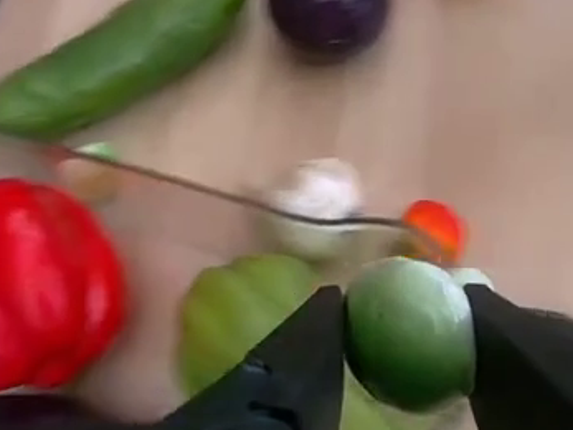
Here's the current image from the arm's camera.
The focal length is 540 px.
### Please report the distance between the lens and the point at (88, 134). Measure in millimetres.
317 millimetres

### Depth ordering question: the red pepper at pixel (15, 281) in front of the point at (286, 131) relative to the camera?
yes

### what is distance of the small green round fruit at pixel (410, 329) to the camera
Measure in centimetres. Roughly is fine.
9 centimetres

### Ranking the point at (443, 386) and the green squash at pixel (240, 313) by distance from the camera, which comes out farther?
the green squash at pixel (240, 313)

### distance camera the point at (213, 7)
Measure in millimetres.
288 millimetres

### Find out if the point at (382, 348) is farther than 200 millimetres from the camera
no

